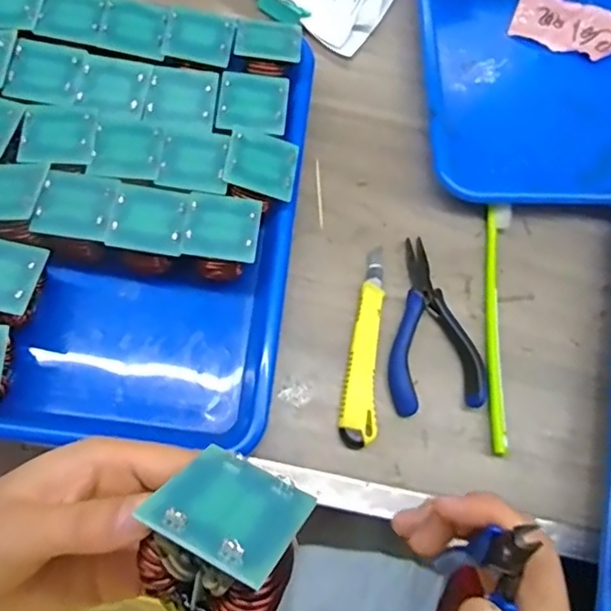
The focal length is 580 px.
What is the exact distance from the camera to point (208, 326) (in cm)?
39.7

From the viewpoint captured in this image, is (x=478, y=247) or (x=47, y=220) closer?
(x=47, y=220)

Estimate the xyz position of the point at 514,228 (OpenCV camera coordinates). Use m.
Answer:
(0.162, -0.060, 0.451)

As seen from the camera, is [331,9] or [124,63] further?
[331,9]

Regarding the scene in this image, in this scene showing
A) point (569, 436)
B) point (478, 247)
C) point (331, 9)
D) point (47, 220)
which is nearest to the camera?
point (47, 220)

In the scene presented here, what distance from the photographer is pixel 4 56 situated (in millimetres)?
395

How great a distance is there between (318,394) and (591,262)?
0.774ft

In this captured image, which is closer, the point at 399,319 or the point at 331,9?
the point at 399,319

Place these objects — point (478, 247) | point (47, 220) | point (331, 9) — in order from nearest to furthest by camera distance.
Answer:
point (47, 220)
point (478, 247)
point (331, 9)

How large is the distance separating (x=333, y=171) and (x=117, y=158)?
0.526 ft

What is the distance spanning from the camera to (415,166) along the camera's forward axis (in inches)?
18.23

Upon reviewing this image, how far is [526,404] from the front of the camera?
40.6cm

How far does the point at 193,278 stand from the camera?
1.327ft

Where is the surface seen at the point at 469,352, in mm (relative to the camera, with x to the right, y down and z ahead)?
(112, 32, 400)

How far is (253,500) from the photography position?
195 mm

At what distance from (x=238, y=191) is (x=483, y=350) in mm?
203

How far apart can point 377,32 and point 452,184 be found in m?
0.167

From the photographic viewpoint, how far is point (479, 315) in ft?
1.389

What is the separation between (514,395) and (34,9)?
0.435 metres

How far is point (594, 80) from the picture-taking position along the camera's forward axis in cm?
50.7

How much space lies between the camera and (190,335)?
1.297ft

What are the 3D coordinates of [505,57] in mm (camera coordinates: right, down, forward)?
(175, -217, 512)

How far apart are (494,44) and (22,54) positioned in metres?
0.382
